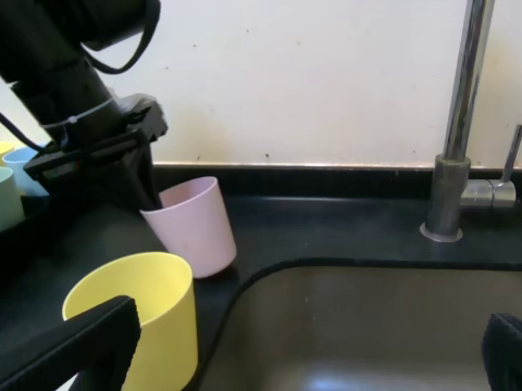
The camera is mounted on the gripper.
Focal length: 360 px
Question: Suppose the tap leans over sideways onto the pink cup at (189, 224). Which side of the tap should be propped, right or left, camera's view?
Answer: Left

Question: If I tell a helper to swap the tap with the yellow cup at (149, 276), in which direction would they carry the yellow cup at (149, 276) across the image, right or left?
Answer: Right

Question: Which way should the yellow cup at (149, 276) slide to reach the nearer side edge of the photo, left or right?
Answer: Left

